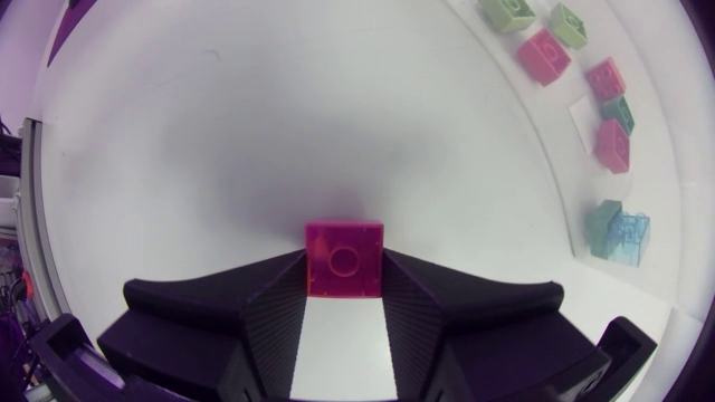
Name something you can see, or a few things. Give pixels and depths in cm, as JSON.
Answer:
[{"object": "pink brick", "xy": [343, 256], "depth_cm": 9.8}, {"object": "white table", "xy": [223, 133], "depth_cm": 13.4}]

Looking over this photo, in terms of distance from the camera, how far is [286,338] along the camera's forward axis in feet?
0.227

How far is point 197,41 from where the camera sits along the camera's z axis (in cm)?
13.9

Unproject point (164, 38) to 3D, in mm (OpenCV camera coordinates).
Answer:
(-150, -123, 141)

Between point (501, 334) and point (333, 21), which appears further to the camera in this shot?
point (333, 21)

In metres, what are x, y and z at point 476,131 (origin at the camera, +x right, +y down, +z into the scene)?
(0.075, -0.033, 0.133)

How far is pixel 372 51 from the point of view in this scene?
5.37 inches

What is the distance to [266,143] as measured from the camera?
0.437 ft

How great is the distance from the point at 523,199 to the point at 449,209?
53mm

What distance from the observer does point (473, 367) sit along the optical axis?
1.19 inches

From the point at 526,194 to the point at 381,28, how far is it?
0.139m

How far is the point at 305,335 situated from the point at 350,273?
6.3 cm

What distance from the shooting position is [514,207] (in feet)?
0.424

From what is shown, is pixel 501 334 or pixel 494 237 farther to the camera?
pixel 494 237

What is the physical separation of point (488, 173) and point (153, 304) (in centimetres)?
15.7

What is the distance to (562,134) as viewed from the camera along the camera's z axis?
0.131 metres

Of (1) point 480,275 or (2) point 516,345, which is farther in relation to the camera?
(1) point 480,275

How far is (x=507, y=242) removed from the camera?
128 millimetres
